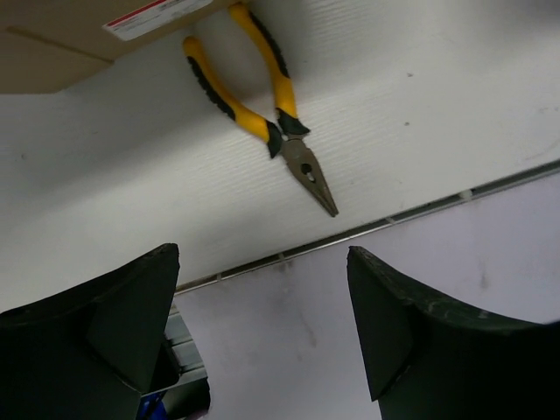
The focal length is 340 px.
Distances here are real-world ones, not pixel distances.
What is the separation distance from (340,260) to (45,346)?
0.240 m

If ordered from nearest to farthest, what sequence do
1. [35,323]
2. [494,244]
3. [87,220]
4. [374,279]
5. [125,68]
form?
[35,323] < [374,279] < [125,68] < [87,220] < [494,244]

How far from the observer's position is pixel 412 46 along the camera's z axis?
0.244 metres

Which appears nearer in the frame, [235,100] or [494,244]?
[235,100]

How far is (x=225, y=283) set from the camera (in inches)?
11.00

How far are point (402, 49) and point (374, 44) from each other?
0.067 feet

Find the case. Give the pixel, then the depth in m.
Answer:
[52, 44], 0.147 m

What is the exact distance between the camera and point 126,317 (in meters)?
0.099

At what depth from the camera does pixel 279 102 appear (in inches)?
9.38

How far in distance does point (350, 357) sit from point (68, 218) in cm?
26.3

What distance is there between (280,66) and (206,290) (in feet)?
0.589

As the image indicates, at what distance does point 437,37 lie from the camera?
244 mm

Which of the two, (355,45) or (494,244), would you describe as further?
(494,244)

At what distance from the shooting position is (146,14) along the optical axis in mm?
164

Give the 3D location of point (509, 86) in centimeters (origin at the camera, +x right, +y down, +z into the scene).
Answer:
(18.0, -9.7, 25.8)

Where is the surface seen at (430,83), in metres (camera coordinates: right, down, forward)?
(0.117, -0.096, 0.252)

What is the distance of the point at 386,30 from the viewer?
0.786 feet

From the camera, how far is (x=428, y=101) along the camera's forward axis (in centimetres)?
25.6
